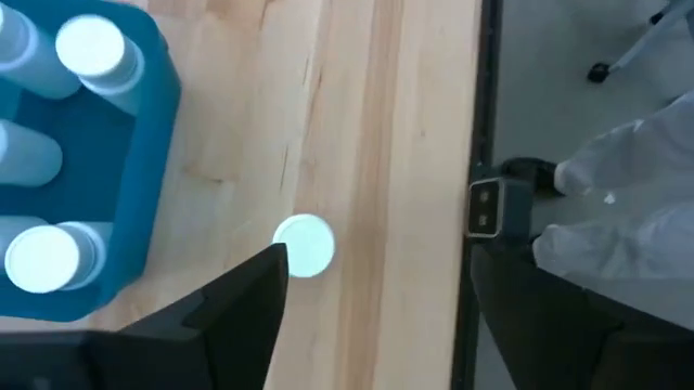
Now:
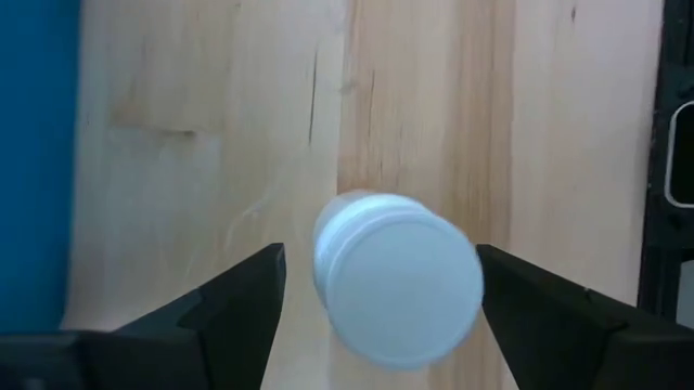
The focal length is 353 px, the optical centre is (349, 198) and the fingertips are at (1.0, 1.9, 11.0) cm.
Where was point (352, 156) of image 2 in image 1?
[302, 198]
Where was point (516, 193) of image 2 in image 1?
[390, 226]
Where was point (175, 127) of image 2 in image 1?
[213, 176]
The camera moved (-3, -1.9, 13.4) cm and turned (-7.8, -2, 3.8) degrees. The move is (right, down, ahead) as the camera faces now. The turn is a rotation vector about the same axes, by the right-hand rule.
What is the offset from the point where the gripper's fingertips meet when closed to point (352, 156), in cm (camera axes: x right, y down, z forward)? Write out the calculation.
In image 1: (302, 198)
Lens distortion: small
Corrected for the turn = (302, 198) rotated by (7.8, 2, -3.8) degrees = (313, 153)
Disparity in x = 313 - 352 = -39 px
Pixels from centre = 313 - 349 = -36 px
Depth = (focal length * move right - pixels from centre * move ahead) / disparity = (353 * (-3) - (-36) * 13.4) / (-39) = (-1059 - (-482.4)) / (-39) = -576.6 / (-39) = 14.8 cm
Right of the camera = (x - centre x) * depth / focal length = (352 - 349) * 14.8 / 353 = 0.1 cm
Down from the camera = (y - centre y) * depth / focal length = (156 - 198) * 14.8 / 353 = -1.8 cm
Offset = (right, down, depth) - fingertips = (0.1, -1.8, 14.8) - (1.0, 1.9, 11.0) = (-0.9, -3.7, 3.8) cm
Between the fingers? no
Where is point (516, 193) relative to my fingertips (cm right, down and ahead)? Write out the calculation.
In image 1: (390, 226)
Lens distortion: small
Corrected for the turn = (390, 226) rotated by (7.8, 2, -3.8) degrees = (403, 175)
Disparity in x = 403 - 516 = -113 px
Pixels from centre = 403 - 349 = 54 px
Depth = (focal length * move right - pixels from centre * move ahead) / disparity = (353 * (-3) - 54 * 13.4) / (-113) = (-1059 - 723.6) / (-113) = -1782.6 / (-113) = 15.8 cm
Right of the camera = (x - centre x) * depth / focal length = (516 - 349) * 15.8 / 353 = 7.5 cm
Down from the camera = (y - centre y) * depth / focal length = (193 - 198) * 15.8 / 353 = -0.2 cm
Offset = (right, down, depth) - fingertips = (7.5, -0.2, 15.8) - (1.0, 1.9, 11.0) = (6.5, -2.1, 4.8) cm
Between the fingers? no
